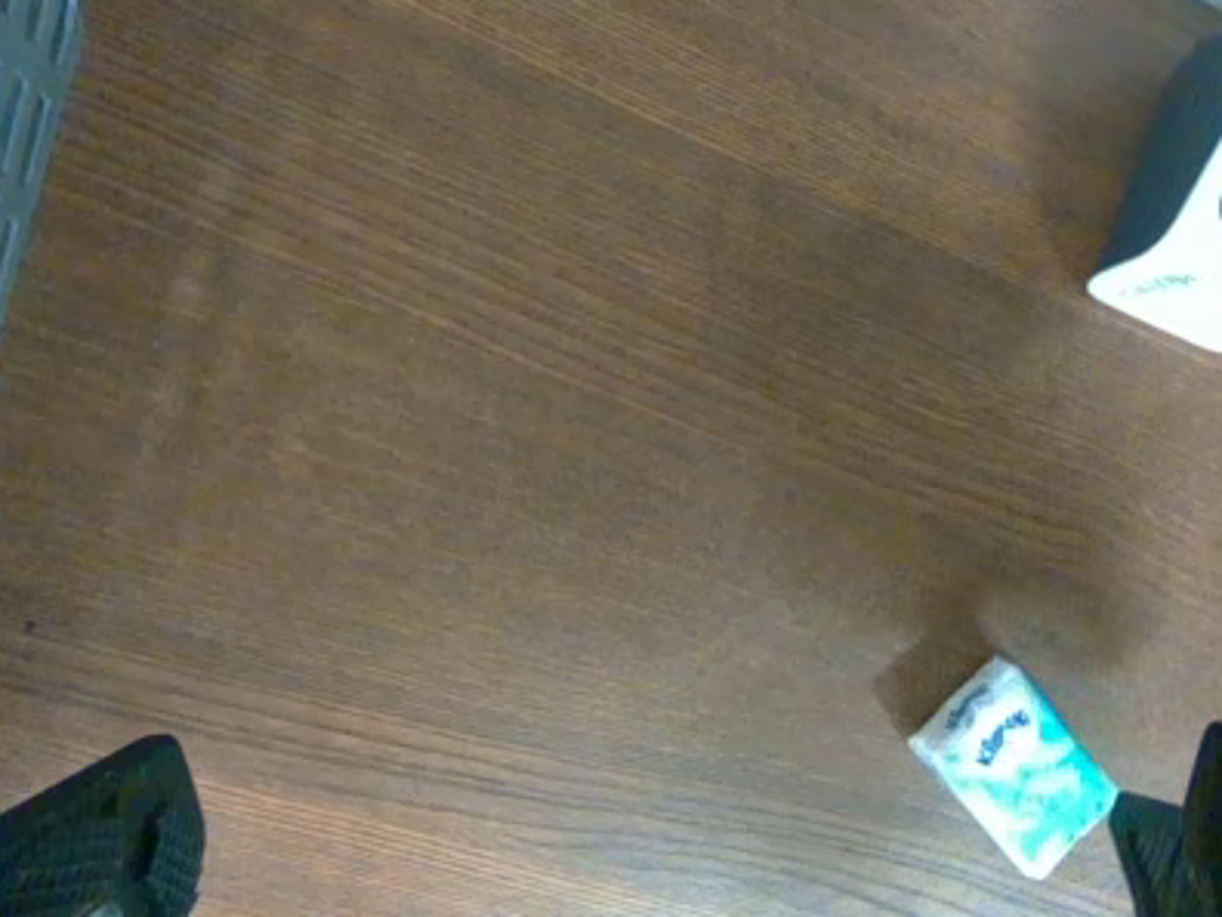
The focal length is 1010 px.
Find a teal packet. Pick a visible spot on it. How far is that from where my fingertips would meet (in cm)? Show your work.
Where the fingertips would meet: at (691, 788), depth ≈ 9.5 cm
Teal packet: at (995, 742), depth ≈ 39.8 cm
Ahead = object depth − fingertip depth = 39.8 − 9.5 = 30.3 cm
Right of the fingertips ≈ 11.8 cm
Down from the fingertips ≈ 8.9 cm
Distance = √(ahead² + right² + down²) = √(30.3² + 11.8² + 8.9²) = 33.7 cm
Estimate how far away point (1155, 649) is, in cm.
44.7
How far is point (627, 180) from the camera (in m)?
0.383
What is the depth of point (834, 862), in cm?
41.5
